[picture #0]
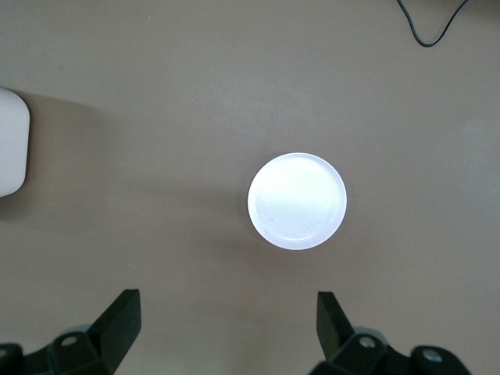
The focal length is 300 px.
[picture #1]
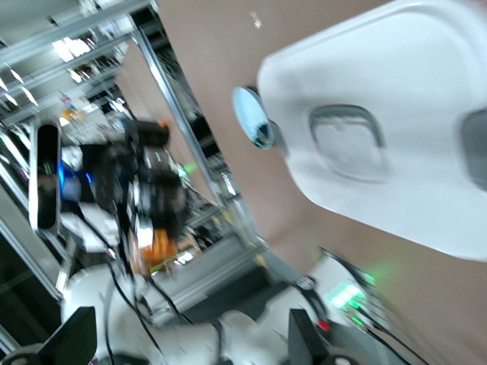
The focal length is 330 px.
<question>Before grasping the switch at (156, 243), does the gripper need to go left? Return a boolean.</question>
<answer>True</answer>
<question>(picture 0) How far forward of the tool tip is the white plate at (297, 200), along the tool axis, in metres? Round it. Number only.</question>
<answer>0.41</answer>
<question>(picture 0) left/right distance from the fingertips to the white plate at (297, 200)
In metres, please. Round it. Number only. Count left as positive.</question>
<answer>-0.10</answer>
